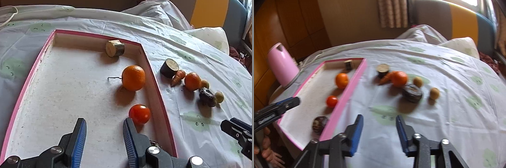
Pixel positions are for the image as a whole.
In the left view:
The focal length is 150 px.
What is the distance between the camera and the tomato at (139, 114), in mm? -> 181 mm
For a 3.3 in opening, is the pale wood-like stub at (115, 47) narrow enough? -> yes
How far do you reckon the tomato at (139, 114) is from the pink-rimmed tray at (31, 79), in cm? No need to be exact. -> 15 cm
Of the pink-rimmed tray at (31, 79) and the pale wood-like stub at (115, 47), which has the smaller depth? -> the pink-rimmed tray
